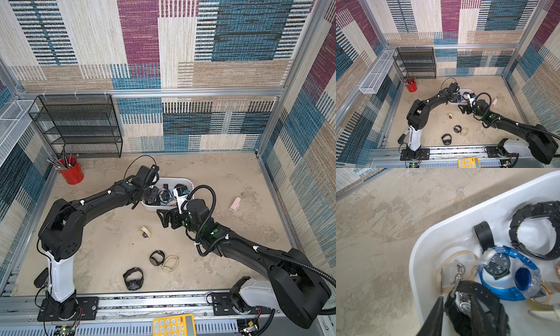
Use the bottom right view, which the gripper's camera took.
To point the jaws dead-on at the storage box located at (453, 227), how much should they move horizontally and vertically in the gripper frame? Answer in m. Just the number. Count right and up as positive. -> (-0.005, +0.045)
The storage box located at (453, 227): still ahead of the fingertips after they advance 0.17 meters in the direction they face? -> no
